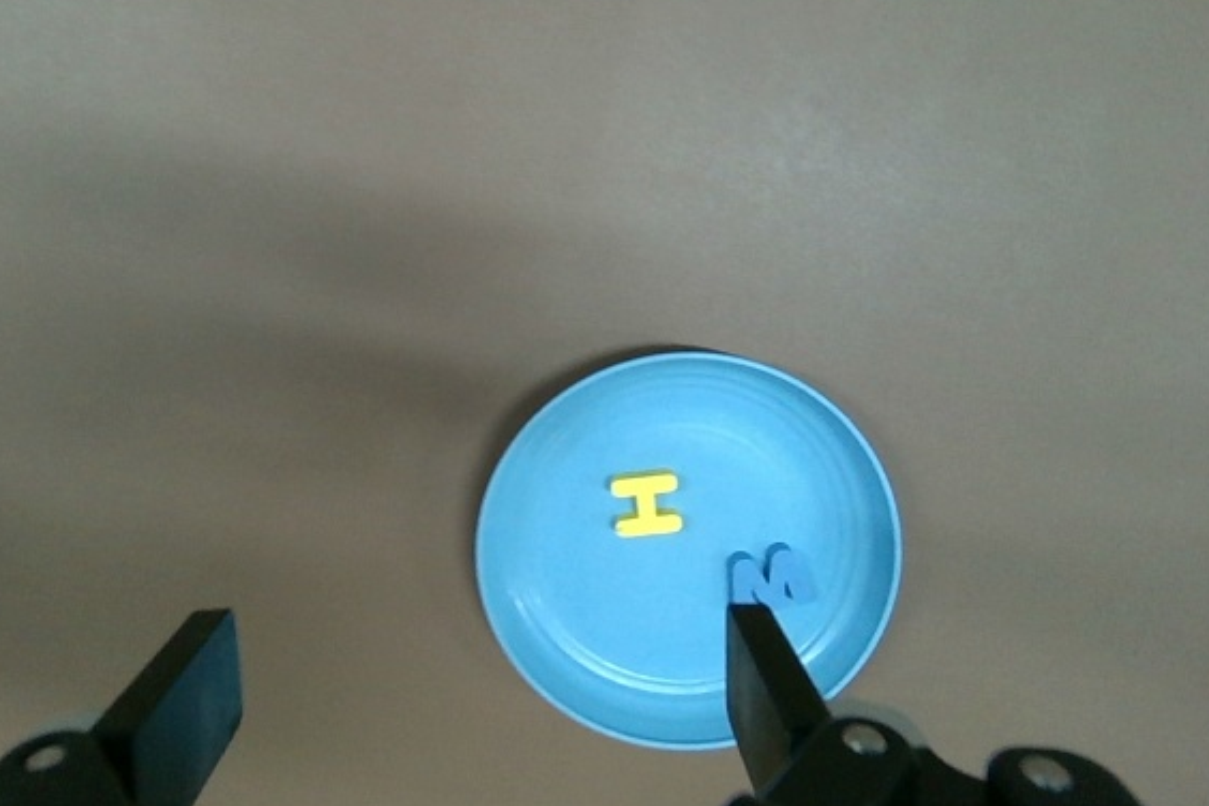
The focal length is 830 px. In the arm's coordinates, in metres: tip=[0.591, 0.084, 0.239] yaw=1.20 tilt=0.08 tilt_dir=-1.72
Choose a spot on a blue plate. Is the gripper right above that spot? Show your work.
Blue plate: pixel (684, 483)
Going straight down, the gripper lands at: (550, 370)
Offset right in the picture ≈ 0.064 m
Offset up in the picture ≈ -0.054 m
Picture right, in the arm's axes = (cos(yaw), sin(yaw)) = (cos(1.20), sin(1.20)) = (0.362, 0.932)
Picture up, in the arm's axes = (-sin(yaw), cos(yaw)) = (-0.932, 0.362)
Move = offset right * picture right + offset up * picture up = 0.064 * (0.362, 0.932) + (-0.054) * (-0.932, 0.362) = (0.073, 0.040) m
Goal = tip + move = (0.591, 0.084) + (0.073, 0.040) = (0.664, 0.124) m
Length of the move = sqrt(0.073^2 + 0.040^2) = 0.083 m
Lined up (within 0.02 m)? 0.083 >= 0.02, so no
